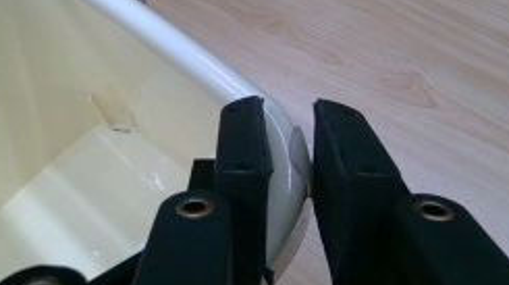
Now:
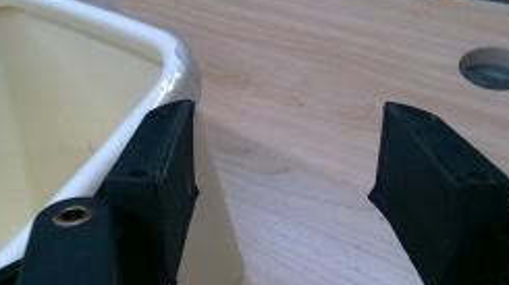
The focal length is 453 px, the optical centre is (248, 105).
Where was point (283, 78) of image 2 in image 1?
[319, 25]
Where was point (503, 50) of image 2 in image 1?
out of view
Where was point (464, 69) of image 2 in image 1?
out of view
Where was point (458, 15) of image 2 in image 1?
out of view
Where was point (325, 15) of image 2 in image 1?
out of view
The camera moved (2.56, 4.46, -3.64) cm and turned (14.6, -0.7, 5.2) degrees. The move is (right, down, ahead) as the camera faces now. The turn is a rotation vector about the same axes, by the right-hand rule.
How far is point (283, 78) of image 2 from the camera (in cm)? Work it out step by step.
Same point in image 1: (319, 25)
Lens distortion: small
Without the rotation = (319, 25) rotated by (-14.6, 0.7, -5.2) degrees = (321, 135)
Parallax in y = 135 - 78 = 57 px
Pixels from centre = 135 - 105 = 30 px
Depth = (focal length * move down - pixels from centre * move ahead) / parallax = (453 * 4.46 - 30 * (-3.64)) / 57 = (2020.38 - (-109.2)) / 57 = 2129.58 / 57 = 37.4 cm
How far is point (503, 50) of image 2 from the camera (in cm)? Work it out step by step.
Same point in image 1: out of view, so can't triangulate
Depth ≈ 35.0 cm
